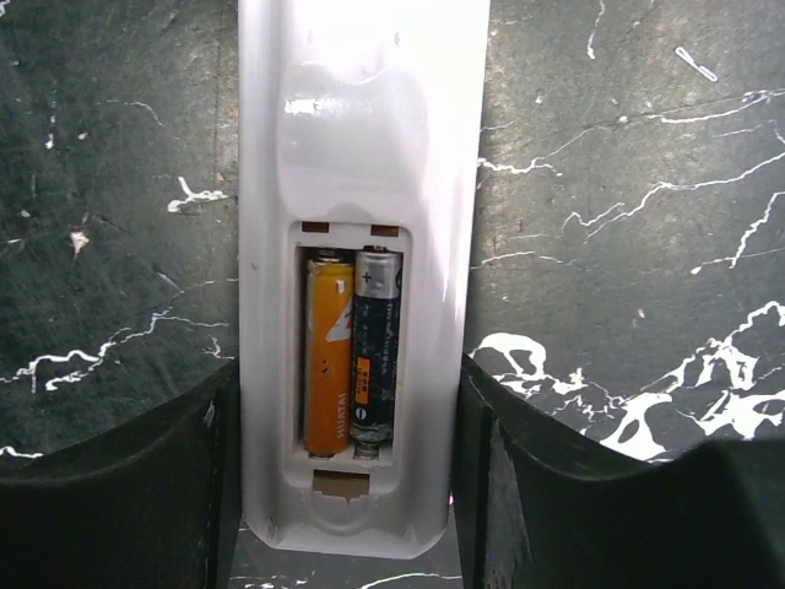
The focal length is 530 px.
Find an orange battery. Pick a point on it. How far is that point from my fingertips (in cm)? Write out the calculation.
Where the fingertips would meet: pixel (350, 363), depth ≈ 14.9 cm
Orange battery: pixel (329, 273), depth ≈ 11.3 cm
Forward = object depth - fingertip depth = 11.3 - 14.9 = -3.6 cm
Right of the fingertips ≈ -0.3 cm
Down from the fingertips ≈ -2.3 cm
Distance = √(forward² + right² + down²) = √((-3.6)² + (-0.3)² + (-2.3)²) = 4.3 cm
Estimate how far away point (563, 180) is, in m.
0.13
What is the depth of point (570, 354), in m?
0.15
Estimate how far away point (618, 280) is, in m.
0.14
